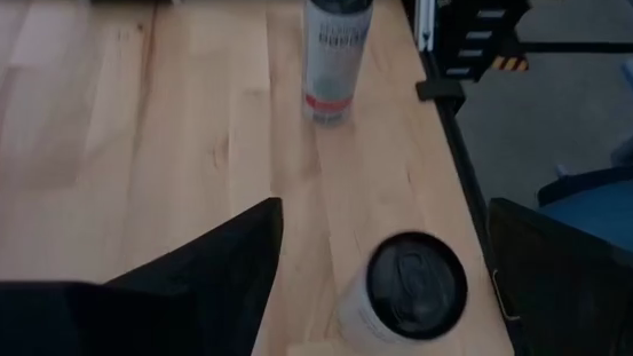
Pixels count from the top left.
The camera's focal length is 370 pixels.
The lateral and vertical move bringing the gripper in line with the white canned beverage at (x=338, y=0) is 0.9 inches to the left and 2.7 inches up.
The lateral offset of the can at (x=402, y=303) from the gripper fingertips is 0.5 inches to the right.
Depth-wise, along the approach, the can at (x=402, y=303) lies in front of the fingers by 2.0 inches.
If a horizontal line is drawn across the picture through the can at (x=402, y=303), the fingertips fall above it.
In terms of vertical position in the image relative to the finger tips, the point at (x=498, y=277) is further down.
